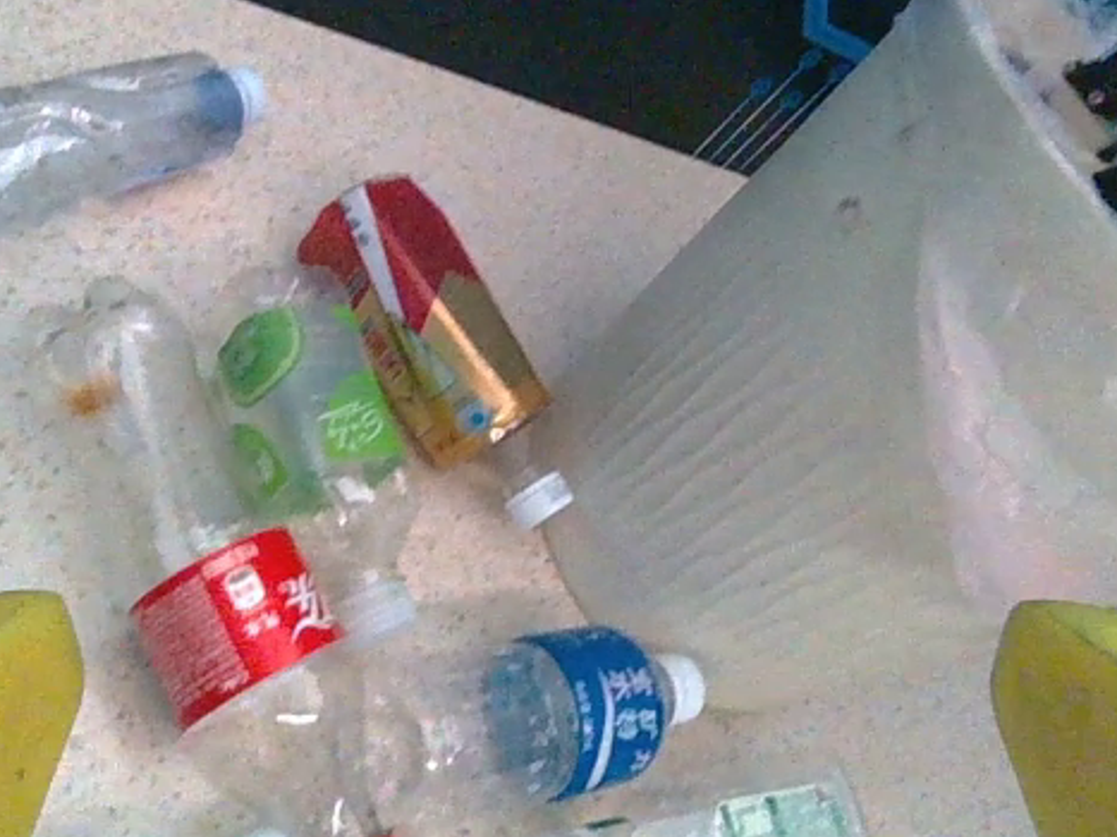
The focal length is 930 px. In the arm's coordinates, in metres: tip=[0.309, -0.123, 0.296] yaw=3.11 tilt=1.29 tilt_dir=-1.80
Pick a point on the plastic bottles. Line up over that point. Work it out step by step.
Plastic bottles: pixel (307, 412)
Spot straight below the gripper: below the image
Gap right in the image ~ 0.040 m
Gap up in the image ~ 0.184 m
Image right, in the arm's axes = (cos(yaw), sin(yaw)) = (cos(3.11), sin(3.11)) = (-1.000, 0.032)
Image up, in the arm's axes = (-sin(yaw), cos(yaw)) = (-0.032, -1.000)
Move = gap right * image right + gap up * image up = 0.040 * (-1.000, 0.032) + 0.184 * (-0.032, -1.000) = (-0.046, -0.183) m
Target = tip + move = (0.309, -0.123) + (-0.046, -0.183) = (0.263, -0.306) m
Distance to move = sqrt((-0.046)**2 + (-0.183)**2) = 0.189 m
Lined up before the move (within 0.02 m)? 0.189 >= 0.02, so no
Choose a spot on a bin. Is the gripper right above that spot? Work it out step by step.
Bin: pixel (785, 424)
Spot straight below the gripper: below the image
Gap right in the image ~ 0.190 m
Gap up in the image ~ 0.174 m
Image right, in the arm's axes = (cos(yaw), sin(yaw)) = (cos(3.11), sin(3.11)) = (-1.000, 0.032)
Image up, in the arm's axes = (-sin(yaw), cos(yaw)) = (-0.032, -1.000)
Move = gap right * image right + gap up * image up = 0.190 * (-1.000, 0.032) + 0.174 * (-0.032, -1.000) = (-0.196, -0.168) m
Target = tip + move = (0.309, -0.123) + (-0.196, -0.168) = (0.113, -0.291) m
Distance to move = sqrt((-0.196)**2 + (-0.168)**2) = 0.258 m
Lined up (within 0.02 m)? 0.258 >= 0.02, so no
